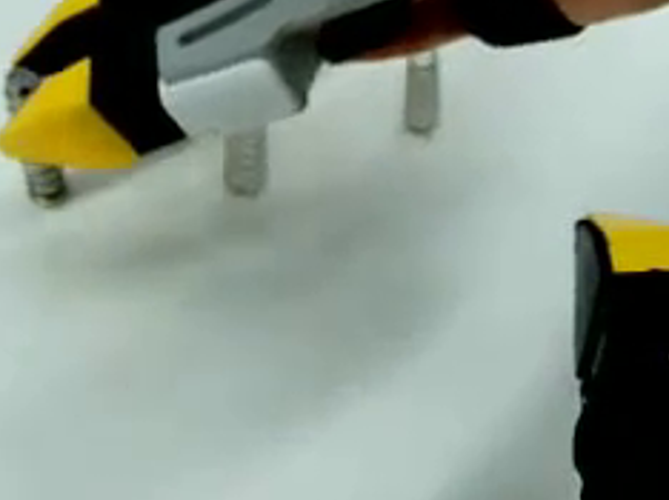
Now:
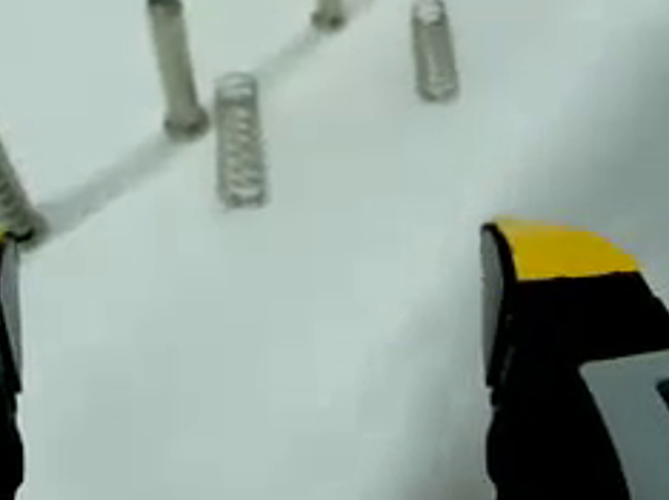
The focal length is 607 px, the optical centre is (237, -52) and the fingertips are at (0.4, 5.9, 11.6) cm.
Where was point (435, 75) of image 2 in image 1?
[421, 111]
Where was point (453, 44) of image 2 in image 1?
[440, 86]
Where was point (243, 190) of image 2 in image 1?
[246, 181]
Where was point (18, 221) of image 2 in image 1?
[46, 181]
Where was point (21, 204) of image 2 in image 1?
[51, 169]
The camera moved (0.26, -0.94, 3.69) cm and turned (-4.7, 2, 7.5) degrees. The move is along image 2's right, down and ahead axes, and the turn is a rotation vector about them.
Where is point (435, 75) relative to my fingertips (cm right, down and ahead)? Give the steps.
Match in image 1: (421, 111)
Lens distortion: large, but it mostly cancels out here
With the camera's turn undone = (421, 111) rotated by (4.7, -2, -7.5) degrees = (411, 34)
Disparity in y = 34 - 75 = -41 px
Pixels from centre = 34 - (-52) = 86 px
Depth = (focal length · move down - pixels from centre · move ahead) / disparity = (607 · (-0.94) - 86 · 3.69) / (-41) = (-570.58 - 317.34) / (-41) = -887.92 / (-41) = 21.7 cm
Right of the camera ≈ 7.5 cm
Down from the camera ≈ 4.8 cm
Offset = (right, down, depth) - fingertips = (7.5, 4.8, 21.7) - (0.4, 5.9, 11.6) = (7.1, -1.1, 10.1) cm
Is that point where the fingertips would close? no
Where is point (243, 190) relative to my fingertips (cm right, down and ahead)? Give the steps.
Match in image 1: (246, 181)
Lens distortion: large, but it mostly cancels out here
With the camera's turn undone = (246, 181) rotated by (4.7, -2, -7.5) degrees = (251, 124)
Disparity in y = 124 - 190 = -66 px
Pixels from centre = 124 - (-52) = 176 px
Depth = (focal length · move down - pixels from centre · move ahead) / disparity = (607 · (-0.94) - 176 · 3.69) / (-66) = (-570.58 - 649.44) / (-66) = -1220.02 / (-66) = 18.5 cm
Right of the camera ≈ 0.2 cm
Down from the camera ≈ 7.8 cm
Offset = (right, down, depth) - fingertips = (0.2, 7.8, 18.5) - (0.4, 5.9, 11.6) = (-0.2, 1.9, 6.9) cm
Is that point where the fingertips would close? no
